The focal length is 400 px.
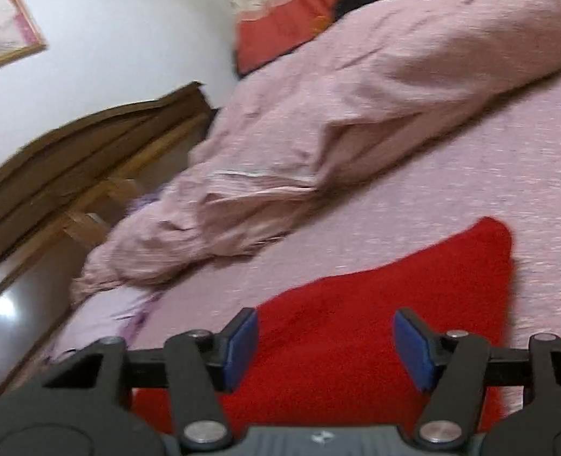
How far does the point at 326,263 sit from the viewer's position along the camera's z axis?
539mm

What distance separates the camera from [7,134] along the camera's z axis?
1328 mm

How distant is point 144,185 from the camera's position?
165.5 centimetres

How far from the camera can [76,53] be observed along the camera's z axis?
1676 mm

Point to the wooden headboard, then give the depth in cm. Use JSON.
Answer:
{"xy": [48, 167], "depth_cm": 139.9}

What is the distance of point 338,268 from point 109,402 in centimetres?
45.5

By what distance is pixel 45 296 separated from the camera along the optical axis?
1.127 metres

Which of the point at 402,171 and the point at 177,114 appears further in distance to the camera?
the point at 177,114

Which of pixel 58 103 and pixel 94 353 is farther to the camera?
pixel 58 103

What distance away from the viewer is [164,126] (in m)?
1.928

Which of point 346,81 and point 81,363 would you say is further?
point 346,81

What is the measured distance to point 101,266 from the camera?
1.090 metres

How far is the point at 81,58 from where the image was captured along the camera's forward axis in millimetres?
1690

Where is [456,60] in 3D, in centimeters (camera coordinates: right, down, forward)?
(26.2, -25.5, 53.0)

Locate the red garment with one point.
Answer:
(372,313)

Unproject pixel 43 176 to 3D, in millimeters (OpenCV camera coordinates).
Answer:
(-935, -192, 1371)

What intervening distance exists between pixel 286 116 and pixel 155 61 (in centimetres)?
164.9

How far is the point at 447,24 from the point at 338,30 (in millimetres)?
743

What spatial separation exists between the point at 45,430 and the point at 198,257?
2.837 feet
